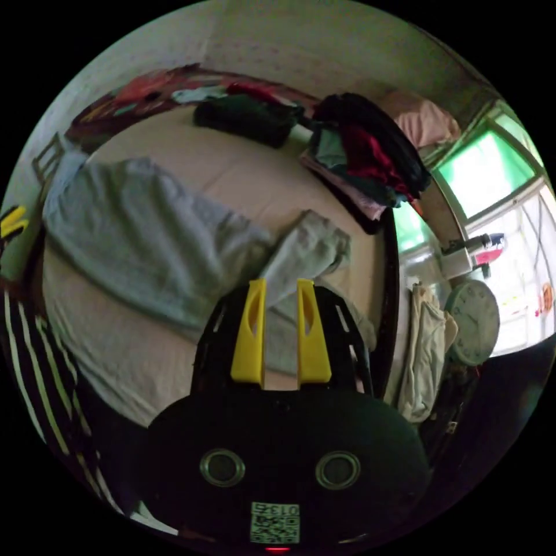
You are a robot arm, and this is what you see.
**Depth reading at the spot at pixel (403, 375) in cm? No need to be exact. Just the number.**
41

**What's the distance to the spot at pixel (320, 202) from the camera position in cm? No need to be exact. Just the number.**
56

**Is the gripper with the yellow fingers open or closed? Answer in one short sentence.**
The gripper is open.

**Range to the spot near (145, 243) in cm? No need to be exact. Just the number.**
29

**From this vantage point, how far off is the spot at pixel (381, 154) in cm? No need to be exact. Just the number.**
36

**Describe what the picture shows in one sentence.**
A fisheye view shows a black gripper with yellow fingers over a pale-sheeted bed, with a gray garment spread out on it, piles of folded clothes behind, and a bright window to the right.

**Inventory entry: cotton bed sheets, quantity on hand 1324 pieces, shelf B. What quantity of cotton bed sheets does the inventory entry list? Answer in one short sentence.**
The entry lists 1324 pieces.

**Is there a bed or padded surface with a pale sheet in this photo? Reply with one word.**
Yes

